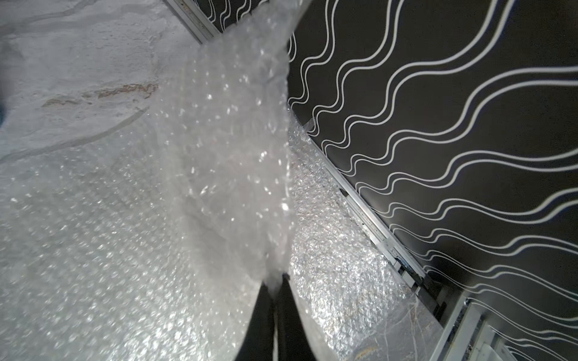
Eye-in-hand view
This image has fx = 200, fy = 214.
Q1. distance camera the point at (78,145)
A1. 0.222m

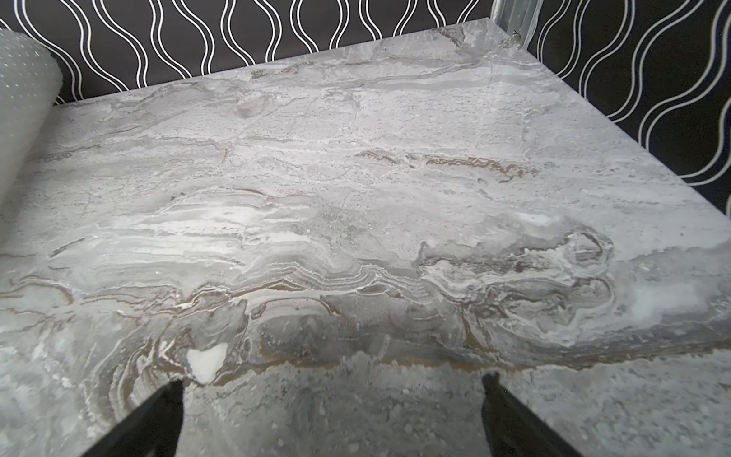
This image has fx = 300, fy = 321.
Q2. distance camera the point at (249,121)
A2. 0.272m

